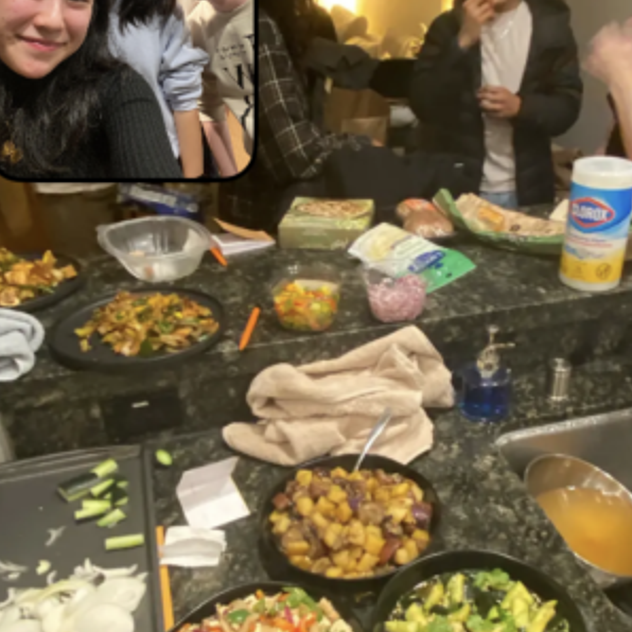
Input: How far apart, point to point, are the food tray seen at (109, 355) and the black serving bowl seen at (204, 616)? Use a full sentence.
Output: The distance from the food tray seen at (109, 355) to the black serving bowl seen at (204, 616) is 40.4 centimeters.
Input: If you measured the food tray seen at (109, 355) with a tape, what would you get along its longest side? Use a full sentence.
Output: Taking its longest dimension, the food tray seen at (109, 355) measures about 23.0 centimeters.
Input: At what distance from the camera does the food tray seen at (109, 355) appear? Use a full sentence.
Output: The depth of the food tray seen at (109, 355) is 112.8 centimeters.
